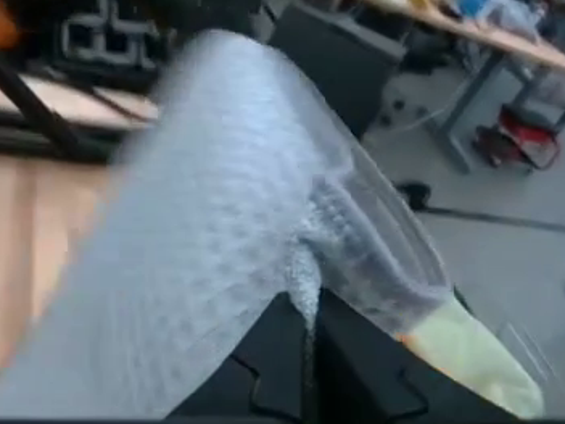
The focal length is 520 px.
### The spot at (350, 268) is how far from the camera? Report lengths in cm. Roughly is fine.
Approximately 11 centimeters.

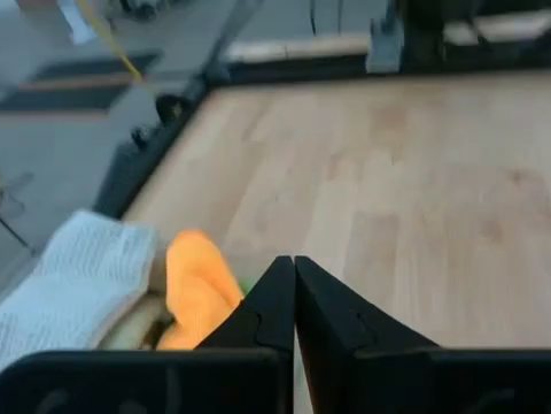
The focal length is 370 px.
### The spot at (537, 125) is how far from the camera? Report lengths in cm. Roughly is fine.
Approximately 45 centimeters.

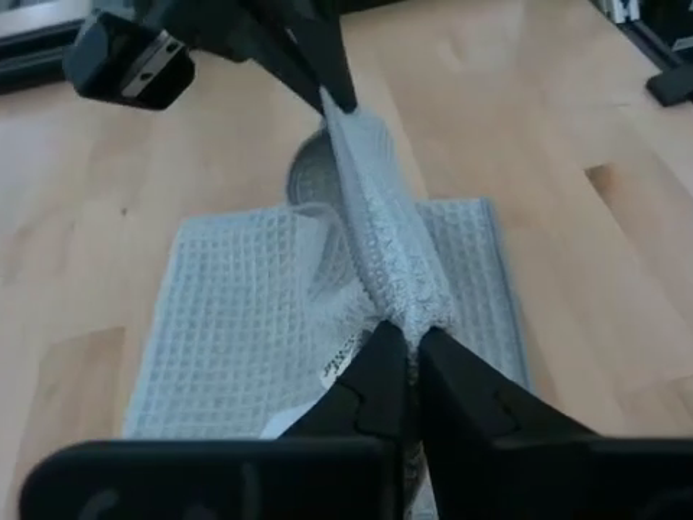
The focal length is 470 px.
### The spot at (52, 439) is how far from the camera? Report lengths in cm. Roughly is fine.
Approximately 23 centimeters.

